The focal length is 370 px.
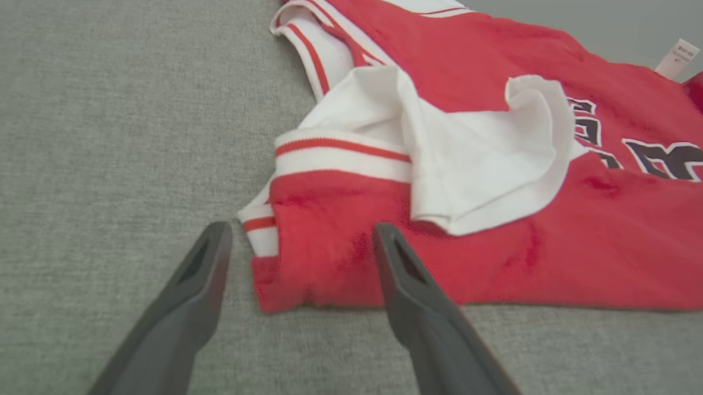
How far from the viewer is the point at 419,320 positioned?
7.7 cm

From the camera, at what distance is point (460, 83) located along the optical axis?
8.59 inches

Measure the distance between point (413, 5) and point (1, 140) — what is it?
0.857 ft

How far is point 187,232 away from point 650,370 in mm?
177

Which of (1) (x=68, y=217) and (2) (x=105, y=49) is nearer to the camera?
(1) (x=68, y=217)

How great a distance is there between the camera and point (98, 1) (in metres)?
0.186

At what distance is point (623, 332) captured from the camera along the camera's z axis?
0.152 meters

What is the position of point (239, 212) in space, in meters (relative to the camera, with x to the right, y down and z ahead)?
(-0.038, 0.005, 0.123)

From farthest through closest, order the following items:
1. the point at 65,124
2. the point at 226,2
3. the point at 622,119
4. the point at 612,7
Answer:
1. the point at 612,7
2. the point at 622,119
3. the point at 226,2
4. the point at 65,124

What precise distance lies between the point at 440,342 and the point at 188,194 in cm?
9.6

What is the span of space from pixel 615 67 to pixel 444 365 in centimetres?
35.8

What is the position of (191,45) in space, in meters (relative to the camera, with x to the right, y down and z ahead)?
(-0.079, -0.076, 0.181)

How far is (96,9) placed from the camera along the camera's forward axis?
0.180m

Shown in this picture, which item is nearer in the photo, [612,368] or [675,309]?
[612,368]

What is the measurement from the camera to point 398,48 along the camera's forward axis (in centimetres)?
21.5

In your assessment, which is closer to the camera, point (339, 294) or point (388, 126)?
point (339, 294)

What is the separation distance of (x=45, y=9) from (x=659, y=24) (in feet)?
3.149

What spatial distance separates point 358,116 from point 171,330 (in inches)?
3.96

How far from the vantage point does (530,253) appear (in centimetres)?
14.6

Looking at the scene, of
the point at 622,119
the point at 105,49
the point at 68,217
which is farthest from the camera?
the point at 622,119

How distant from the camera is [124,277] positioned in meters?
0.103

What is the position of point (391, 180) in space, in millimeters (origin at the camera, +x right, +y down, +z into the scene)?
(14, -6, 130)

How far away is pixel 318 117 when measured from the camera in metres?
0.141
